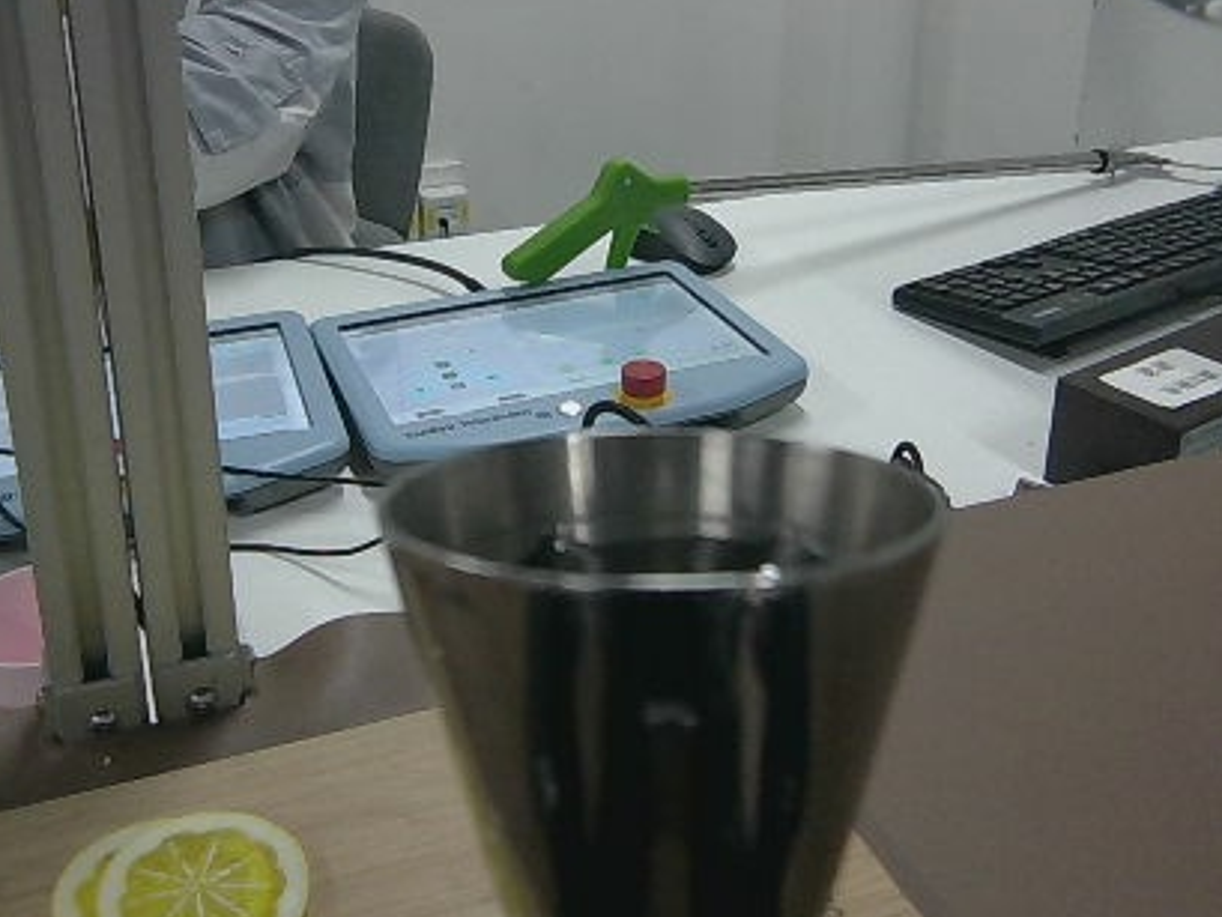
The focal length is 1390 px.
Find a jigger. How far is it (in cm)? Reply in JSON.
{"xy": [664, 619], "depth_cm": 9.5}
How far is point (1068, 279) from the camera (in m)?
1.080
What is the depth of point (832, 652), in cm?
10.0
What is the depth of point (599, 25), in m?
2.618
